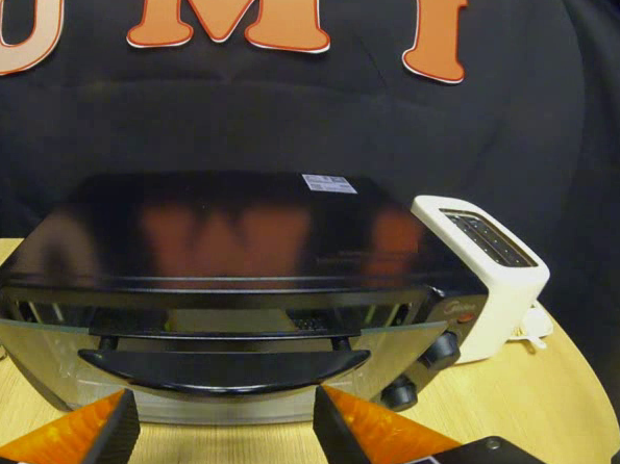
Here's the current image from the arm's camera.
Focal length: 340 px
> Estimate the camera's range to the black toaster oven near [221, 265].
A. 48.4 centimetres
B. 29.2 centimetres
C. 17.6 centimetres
C. 17.6 centimetres
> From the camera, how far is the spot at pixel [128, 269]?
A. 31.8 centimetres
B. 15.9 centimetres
B. 15.9 centimetres
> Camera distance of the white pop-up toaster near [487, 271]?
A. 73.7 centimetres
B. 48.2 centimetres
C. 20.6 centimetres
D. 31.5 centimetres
D. 31.5 centimetres
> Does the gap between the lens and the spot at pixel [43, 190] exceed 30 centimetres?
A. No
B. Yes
B. Yes
